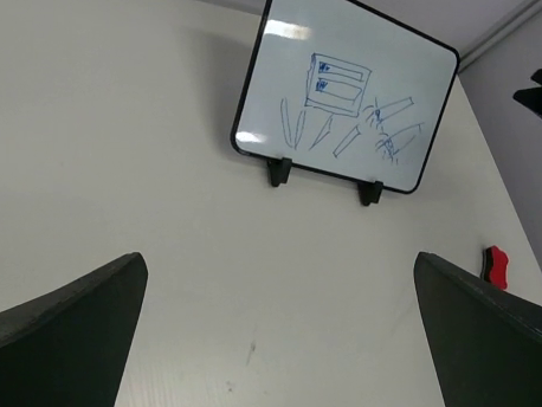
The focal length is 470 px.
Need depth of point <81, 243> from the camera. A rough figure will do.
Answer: 17 in
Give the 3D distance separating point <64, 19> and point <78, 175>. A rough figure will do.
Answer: 8 in
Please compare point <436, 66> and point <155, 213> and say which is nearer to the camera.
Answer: Point <155, 213>
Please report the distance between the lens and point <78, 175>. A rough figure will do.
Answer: 18 in
